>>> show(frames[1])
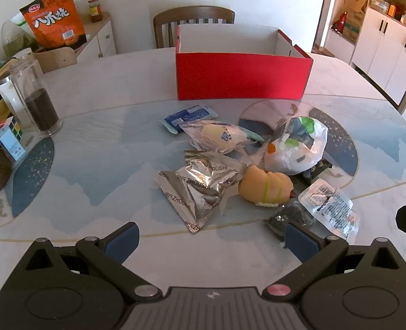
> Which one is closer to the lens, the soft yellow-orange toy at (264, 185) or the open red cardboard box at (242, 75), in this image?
soft yellow-orange toy
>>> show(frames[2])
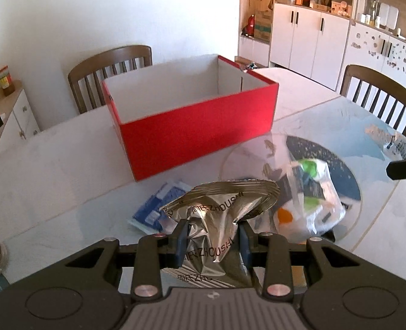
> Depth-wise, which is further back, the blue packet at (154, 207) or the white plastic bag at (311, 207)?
blue packet
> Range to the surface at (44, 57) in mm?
800
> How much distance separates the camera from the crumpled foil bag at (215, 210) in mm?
146
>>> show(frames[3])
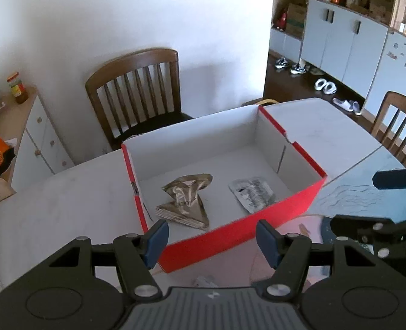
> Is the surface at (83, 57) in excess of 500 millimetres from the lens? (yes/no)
Yes.
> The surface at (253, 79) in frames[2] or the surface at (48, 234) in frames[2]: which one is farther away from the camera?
surface at (253, 79) in frames[2]
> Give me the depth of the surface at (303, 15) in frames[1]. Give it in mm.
1114
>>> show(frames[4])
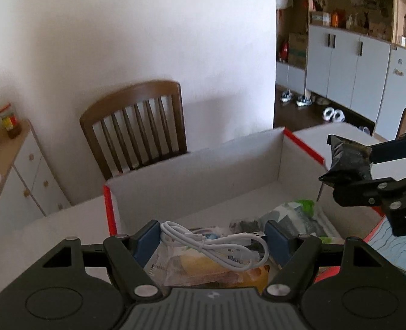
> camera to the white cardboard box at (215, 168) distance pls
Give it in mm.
326
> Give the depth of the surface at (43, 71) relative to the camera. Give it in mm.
695
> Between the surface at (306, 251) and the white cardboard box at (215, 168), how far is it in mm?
248
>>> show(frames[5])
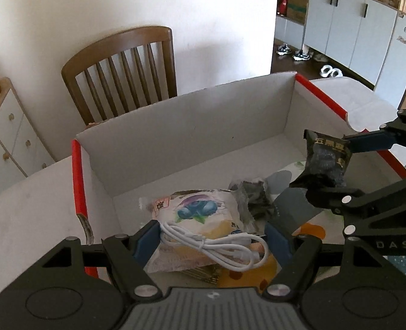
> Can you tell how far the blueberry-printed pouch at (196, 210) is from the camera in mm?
178
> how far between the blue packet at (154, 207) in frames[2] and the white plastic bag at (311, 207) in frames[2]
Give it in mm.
200
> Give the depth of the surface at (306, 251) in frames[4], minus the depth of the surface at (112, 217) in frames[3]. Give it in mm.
-320
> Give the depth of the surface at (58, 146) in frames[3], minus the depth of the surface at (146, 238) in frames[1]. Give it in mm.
675
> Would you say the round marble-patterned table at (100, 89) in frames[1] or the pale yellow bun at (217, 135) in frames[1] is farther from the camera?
round marble-patterned table
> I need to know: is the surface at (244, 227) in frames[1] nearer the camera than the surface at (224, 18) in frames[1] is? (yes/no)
Yes.
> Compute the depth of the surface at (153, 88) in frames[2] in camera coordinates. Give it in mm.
476
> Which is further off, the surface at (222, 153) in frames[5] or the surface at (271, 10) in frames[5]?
surface at (271, 10) in frames[5]
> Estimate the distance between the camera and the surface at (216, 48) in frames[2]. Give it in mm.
1317
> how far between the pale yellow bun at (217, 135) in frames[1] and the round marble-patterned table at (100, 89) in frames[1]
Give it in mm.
359
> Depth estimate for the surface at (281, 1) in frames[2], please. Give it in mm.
2004
